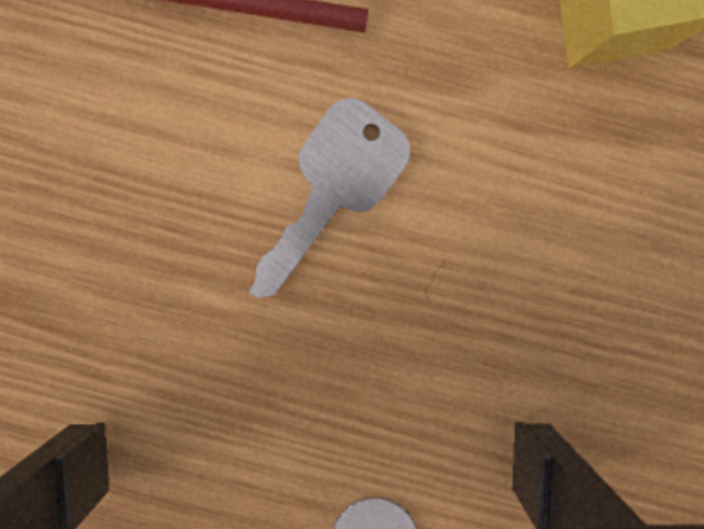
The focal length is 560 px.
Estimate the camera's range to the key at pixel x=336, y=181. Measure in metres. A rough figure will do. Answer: About 0.13 metres
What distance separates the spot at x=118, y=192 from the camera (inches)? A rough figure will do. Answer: About 5 inches
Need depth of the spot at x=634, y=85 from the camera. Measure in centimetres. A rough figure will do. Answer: About 13 centimetres
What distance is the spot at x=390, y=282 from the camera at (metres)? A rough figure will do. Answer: About 0.14 metres
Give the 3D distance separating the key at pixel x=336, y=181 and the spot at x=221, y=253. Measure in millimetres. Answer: About 34 millimetres
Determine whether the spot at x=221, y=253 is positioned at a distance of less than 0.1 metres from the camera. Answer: No
